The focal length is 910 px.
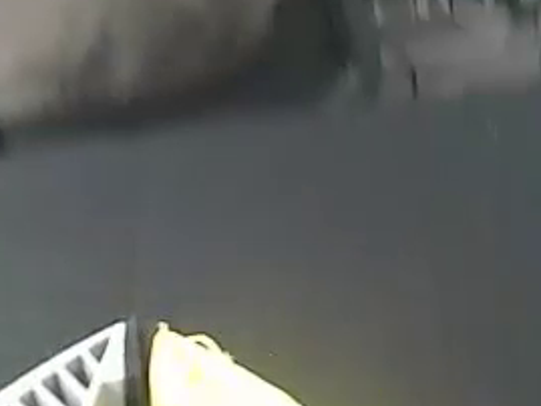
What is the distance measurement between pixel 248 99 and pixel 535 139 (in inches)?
12.71

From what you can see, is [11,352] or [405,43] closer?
[11,352]

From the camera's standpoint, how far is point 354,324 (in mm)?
420

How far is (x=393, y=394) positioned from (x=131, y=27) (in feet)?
1.320

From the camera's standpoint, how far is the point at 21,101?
711mm

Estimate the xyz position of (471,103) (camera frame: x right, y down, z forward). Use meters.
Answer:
(0.108, -0.054, 0.505)

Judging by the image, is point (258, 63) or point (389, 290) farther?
point (258, 63)

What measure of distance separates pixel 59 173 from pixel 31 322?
9.9 cm

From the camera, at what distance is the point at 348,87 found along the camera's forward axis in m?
0.782

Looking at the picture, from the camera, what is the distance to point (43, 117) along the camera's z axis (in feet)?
2.393

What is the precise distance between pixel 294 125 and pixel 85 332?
166 millimetres

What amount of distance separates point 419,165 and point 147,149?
14.8 cm

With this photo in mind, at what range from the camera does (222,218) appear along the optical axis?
1.544ft

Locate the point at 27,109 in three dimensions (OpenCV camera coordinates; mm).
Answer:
(-195, -75, 718)

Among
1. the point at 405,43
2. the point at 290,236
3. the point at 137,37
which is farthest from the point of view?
the point at 405,43

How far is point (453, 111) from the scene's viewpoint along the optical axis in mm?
504

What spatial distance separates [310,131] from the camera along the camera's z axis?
50.5cm

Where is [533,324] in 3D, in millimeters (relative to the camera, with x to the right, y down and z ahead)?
(113, 52, 409)

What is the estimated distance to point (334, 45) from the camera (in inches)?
30.16

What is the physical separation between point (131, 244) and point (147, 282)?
27 millimetres

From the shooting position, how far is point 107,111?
0.745m

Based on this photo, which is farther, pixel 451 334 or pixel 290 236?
pixel 290 236

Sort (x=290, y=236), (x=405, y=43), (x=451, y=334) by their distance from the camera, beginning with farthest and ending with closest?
(x=405, y=43), (x=290, y=236), (x=451, y=334)
